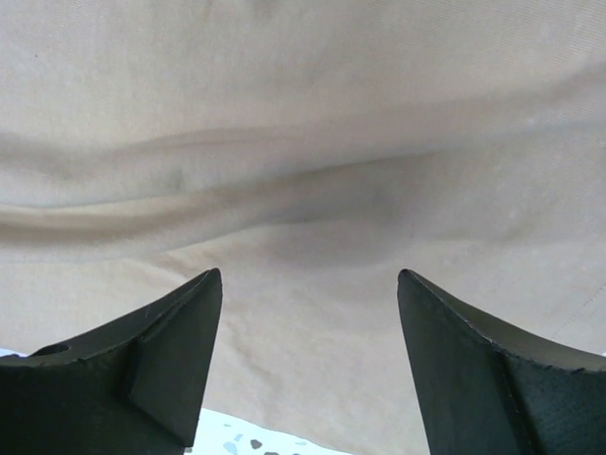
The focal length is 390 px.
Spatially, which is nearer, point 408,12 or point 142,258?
point 408,12

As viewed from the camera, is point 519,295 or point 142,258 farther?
point 142,258

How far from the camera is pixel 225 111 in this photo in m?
0.15

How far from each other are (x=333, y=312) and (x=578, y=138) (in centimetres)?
12.9

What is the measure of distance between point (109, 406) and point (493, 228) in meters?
0.15

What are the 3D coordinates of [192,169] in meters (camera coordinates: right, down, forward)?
(-0.047, -0.024, 0.165)

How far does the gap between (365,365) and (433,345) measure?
0.12m

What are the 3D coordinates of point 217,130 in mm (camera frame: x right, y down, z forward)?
(-34, -38, 154)

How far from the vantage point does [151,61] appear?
0.14 meters

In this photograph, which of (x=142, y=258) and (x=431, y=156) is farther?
(x=142, y=258)

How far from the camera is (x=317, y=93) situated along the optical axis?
0.14m

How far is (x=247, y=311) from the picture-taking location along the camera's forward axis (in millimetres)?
204

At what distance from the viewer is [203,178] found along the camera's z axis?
6.54 inches

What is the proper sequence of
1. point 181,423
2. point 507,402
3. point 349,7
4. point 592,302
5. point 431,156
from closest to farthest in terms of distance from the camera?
1. point 507,402
2. point 181,423
3. point 349,7
4. point 431,156
5. point 592,302

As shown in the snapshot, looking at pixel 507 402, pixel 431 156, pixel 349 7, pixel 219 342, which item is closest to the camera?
pixel 507 402

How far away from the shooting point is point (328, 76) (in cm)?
13.8

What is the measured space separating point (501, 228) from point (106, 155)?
0.17 meters

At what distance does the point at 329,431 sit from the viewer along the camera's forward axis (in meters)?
0.25

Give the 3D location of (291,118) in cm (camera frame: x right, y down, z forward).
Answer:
(-0.4, -4.1, 14.8)

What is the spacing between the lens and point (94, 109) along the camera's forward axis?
0.16 metres

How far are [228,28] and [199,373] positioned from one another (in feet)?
0.38

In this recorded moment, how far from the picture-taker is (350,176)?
15.6 centimetres

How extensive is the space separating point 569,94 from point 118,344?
15.4 centimetres
